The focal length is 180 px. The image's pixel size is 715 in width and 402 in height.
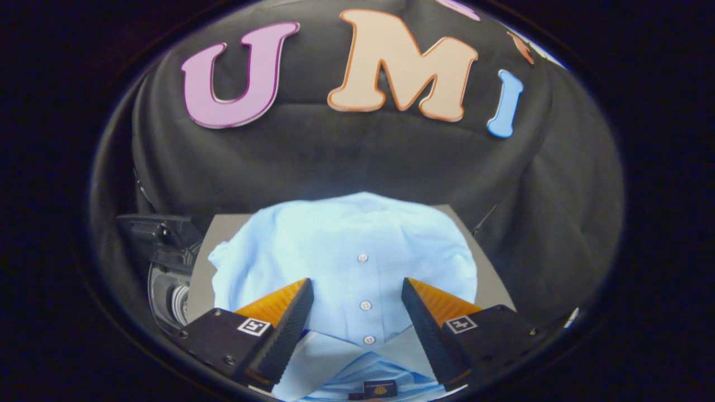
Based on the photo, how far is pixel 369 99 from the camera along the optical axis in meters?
0.292

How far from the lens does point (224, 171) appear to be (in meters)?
0.343

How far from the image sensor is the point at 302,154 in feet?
1.201

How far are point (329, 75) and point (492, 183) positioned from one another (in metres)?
0.642

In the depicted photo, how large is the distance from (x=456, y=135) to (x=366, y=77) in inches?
10.82

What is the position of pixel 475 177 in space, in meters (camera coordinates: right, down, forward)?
(0.365, -0.116, 0.506)

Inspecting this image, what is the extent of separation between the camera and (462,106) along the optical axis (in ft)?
1.060

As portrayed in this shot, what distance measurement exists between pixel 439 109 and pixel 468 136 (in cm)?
13.4

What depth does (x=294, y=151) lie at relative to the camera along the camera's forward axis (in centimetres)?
35.5

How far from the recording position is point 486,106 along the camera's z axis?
32.5cm

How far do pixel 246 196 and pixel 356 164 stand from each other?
0.990ft

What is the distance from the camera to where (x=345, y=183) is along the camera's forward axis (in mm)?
442

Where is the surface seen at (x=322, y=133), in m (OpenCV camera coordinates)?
(-0.081, -0.174, 0.338)

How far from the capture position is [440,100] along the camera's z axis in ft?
1.003

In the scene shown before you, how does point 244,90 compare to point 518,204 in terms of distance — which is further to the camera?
point 518,204

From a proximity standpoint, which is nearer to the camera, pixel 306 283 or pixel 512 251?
pixel 306 283

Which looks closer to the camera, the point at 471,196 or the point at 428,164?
the point at 428,164

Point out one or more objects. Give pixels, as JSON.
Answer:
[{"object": "washing machine", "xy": [167, 279]}, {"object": "light blue buttoned shirt", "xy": [347, 263]}]
